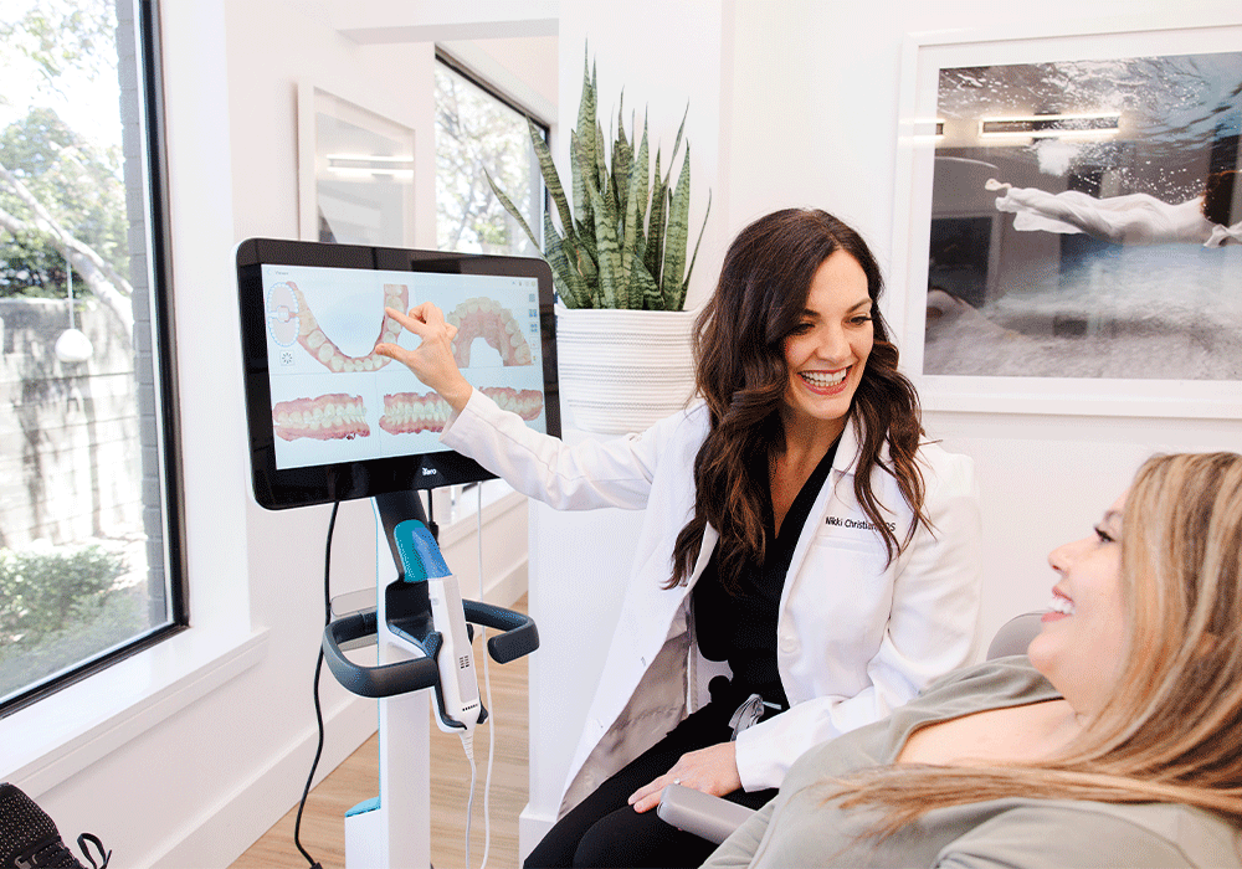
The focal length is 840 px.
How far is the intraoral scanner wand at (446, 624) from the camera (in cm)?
125.3
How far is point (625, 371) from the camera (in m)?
1.91
